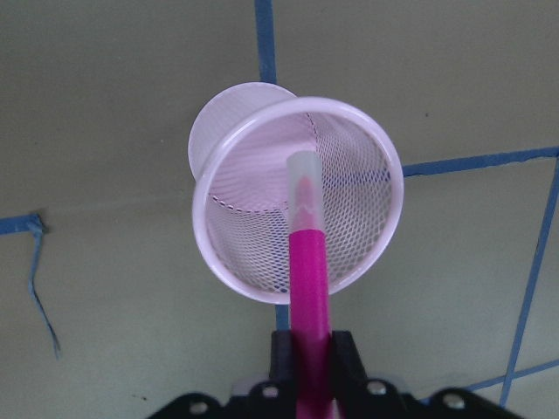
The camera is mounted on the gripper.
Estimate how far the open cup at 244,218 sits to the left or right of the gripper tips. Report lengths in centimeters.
I'd say 3.5 cm to the left.
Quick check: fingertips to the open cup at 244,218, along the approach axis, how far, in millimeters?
Approx. 95 mm.
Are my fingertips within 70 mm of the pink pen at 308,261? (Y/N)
Y
